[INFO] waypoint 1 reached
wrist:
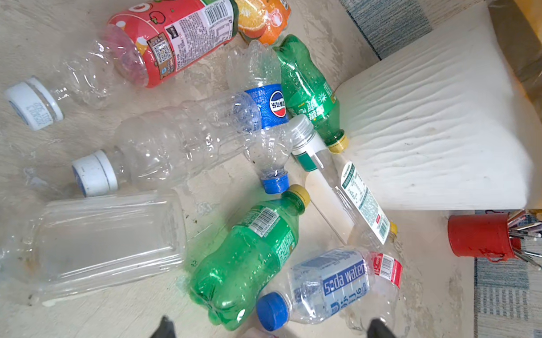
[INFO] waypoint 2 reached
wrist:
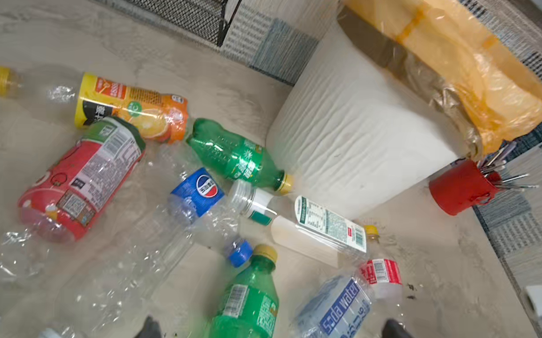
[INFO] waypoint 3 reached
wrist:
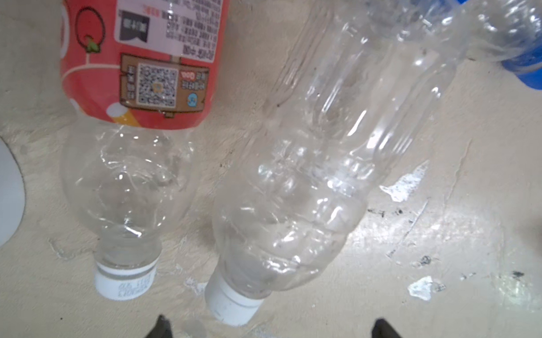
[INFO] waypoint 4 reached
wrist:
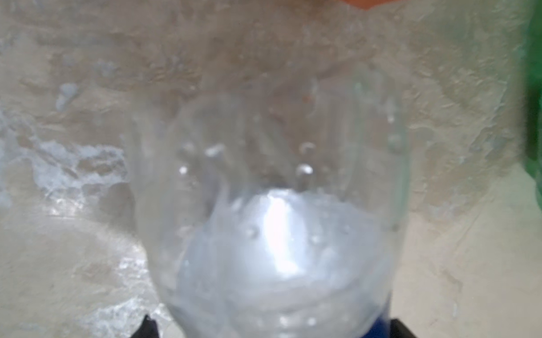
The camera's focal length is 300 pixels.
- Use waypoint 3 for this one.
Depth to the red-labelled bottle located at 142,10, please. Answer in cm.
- 9.8 centimeters
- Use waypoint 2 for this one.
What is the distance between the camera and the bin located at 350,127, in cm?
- 36.3 centimeters
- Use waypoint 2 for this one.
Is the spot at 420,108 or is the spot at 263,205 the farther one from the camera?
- The spot at 263,205
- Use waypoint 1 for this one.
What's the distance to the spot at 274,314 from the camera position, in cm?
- 30.2 centimeters
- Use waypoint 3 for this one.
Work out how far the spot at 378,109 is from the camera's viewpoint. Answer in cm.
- 11.3 centimeters
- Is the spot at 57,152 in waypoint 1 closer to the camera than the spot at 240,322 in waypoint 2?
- Yes
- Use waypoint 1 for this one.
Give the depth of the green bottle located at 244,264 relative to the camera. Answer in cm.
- 27.0 centimeters
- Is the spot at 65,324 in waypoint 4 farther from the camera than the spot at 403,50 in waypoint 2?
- No
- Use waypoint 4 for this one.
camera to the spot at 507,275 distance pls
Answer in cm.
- 14.5 centimeters
